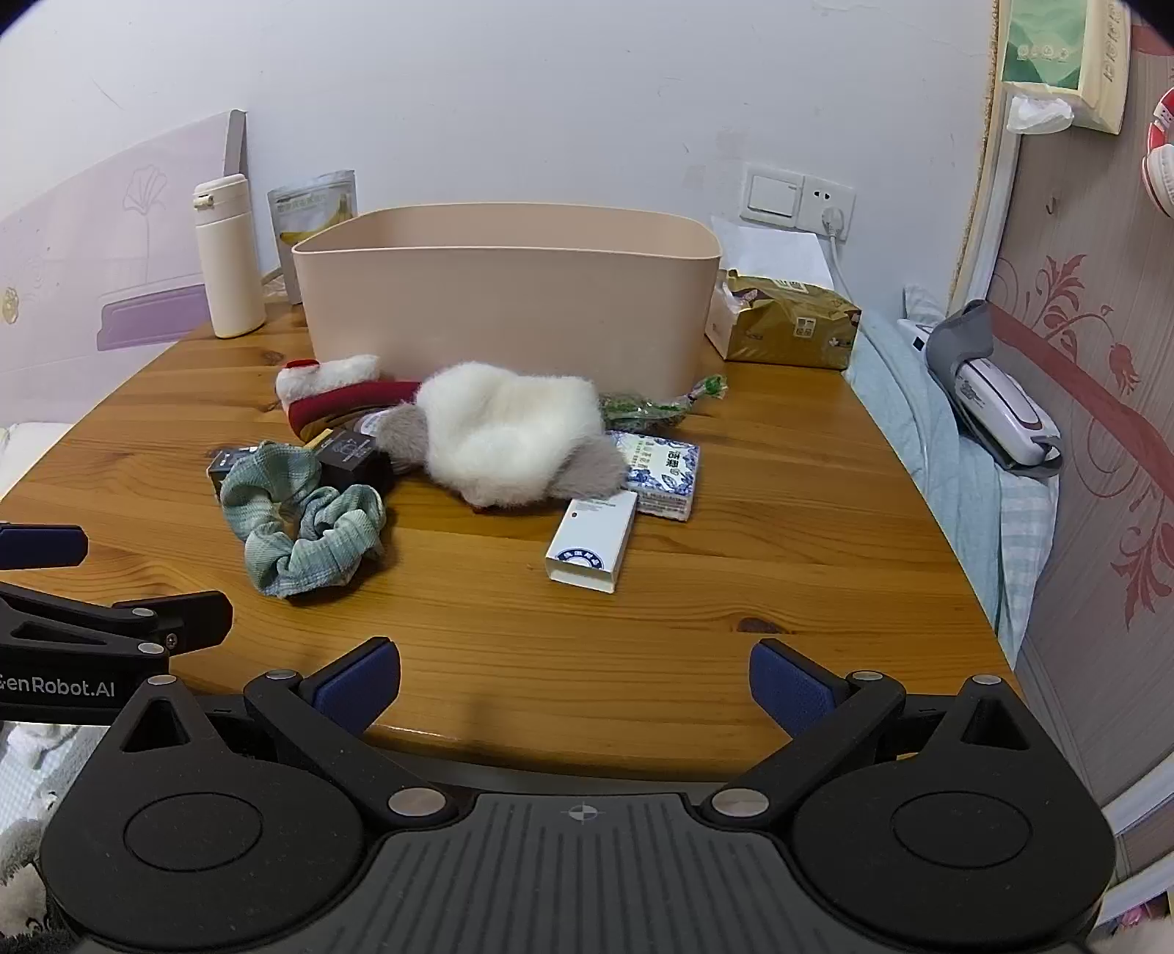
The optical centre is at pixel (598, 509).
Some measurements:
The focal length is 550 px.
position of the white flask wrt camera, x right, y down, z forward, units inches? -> [-14.3, -10.9, 16.6]
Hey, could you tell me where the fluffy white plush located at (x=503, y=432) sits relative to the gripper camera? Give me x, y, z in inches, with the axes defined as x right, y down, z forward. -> [-1.6, -1.7, 10.7]
